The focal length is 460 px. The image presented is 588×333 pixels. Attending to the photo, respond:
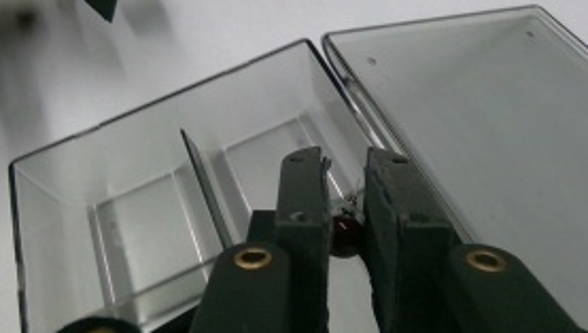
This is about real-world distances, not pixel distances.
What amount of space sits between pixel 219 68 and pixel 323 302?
187 millimetres

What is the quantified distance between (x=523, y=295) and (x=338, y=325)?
0.12 metres

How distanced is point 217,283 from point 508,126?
0.576 feet

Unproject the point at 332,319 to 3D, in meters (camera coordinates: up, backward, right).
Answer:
(-0.055, -0.169, 0.014)

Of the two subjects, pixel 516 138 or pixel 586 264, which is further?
pixel 516 138

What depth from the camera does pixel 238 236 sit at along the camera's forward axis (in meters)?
0.19

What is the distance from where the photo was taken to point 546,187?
0.603 ft

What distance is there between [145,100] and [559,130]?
0.20 metres

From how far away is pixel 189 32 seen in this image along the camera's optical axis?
260 millimetres

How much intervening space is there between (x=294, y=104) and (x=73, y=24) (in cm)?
16.4

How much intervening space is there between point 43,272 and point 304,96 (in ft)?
0.40

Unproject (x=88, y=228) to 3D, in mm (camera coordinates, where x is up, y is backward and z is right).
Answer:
(-27, -203, -90)

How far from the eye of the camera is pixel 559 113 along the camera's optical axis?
0.657 ft

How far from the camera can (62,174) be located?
18.3 centimetres

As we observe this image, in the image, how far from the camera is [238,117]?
0.656 ft

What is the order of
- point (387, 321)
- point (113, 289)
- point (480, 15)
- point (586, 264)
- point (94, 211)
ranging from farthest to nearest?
point (480, 15)
point (94, 211)
point (113, 289)
point (586, 264)
point (387, 321)

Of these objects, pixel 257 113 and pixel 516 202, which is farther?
pixel 257 113

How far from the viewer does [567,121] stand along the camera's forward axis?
0.20 m

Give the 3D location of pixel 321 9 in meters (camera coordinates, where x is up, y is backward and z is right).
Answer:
(0.088, -0.254, 0.015)

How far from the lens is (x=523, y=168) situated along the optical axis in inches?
7.46

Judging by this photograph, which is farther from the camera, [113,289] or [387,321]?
[113,289]

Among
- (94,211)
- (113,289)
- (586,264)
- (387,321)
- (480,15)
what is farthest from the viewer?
(480,15)

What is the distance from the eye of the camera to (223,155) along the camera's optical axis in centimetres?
21.2
